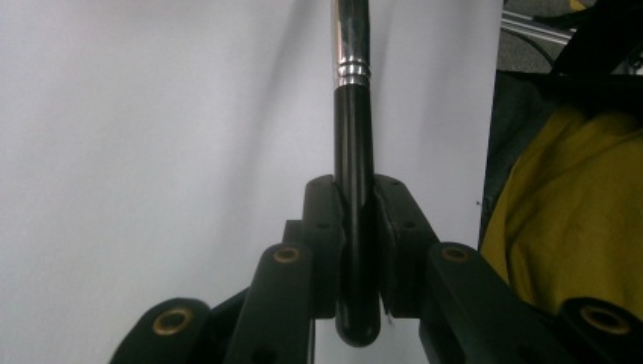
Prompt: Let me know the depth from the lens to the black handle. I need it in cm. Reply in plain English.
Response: Looks like 9.1cm.

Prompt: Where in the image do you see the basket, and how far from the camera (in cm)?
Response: No basket in view, so I can't say.

